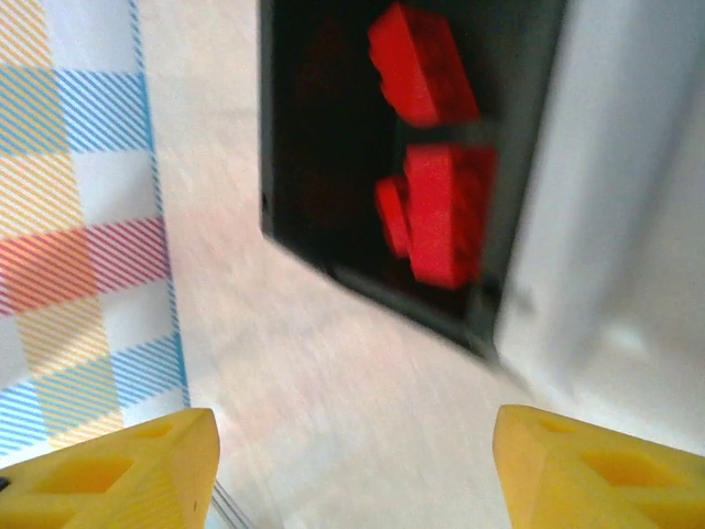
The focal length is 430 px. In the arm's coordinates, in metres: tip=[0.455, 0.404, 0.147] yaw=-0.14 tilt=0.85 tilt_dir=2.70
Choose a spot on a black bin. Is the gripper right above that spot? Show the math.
Black bin: at (314, 132)
Where the gripper would land: (478, 358)
Error right in the picture ≈ -0.100 m
Error up in the picture ≈ 0.069 m
Picture right, in the arm's axes = (cos(yaw), sin(yaw)) = (cos(-0.14), sin(-0.14)) = (0.990, -0.140)
Picture up, in the arm's axes = (-sin(yaw), cos(yaw)) = (0.140, 0.990)
Move = error right × picture right + error up × picture up = -0.100 × (0.990, -0.140) + 0.069 × (0.140, 0.990) = (-0.089, 0.082) m
Goal = tip + move = (0.455, 0.404) + (-0.089, 0.082) = (0.366, 0.486) m
Distance to move = √((-0.089)² + 0.082²) = 0.121 m
Lined up (within 0.02 m)? 0.121 ≥ 0.02, so no
